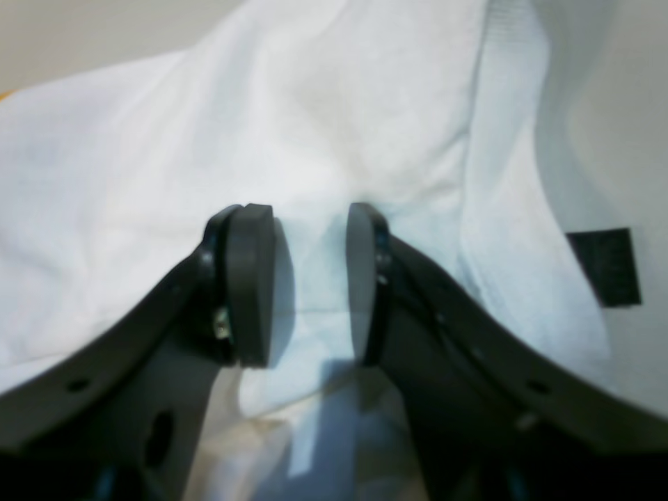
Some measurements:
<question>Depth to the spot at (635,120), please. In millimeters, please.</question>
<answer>116 mm</answer>
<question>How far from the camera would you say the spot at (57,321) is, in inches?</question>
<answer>5 in</answer>
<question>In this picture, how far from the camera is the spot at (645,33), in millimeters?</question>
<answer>118 mm</answer>
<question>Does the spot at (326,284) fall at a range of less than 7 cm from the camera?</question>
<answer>nope</answer>
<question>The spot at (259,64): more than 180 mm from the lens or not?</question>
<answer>nope</answer>
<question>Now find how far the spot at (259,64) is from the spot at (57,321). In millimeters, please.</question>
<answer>118 mm</answer>
